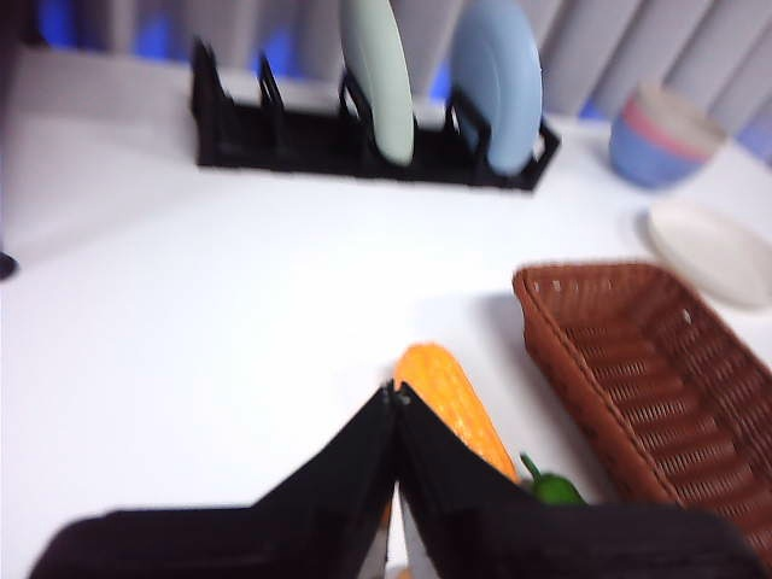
If this photo were printed on thin paper and viewed from the printed side, on which side would the basket located at x=668, y=397 be: right or left?
Answer:
Right
Measuring x from the photo's centre, increasing to the left, is the basket located at x=668, y=397's horizontal error positive or negative?
Answer:
Negative
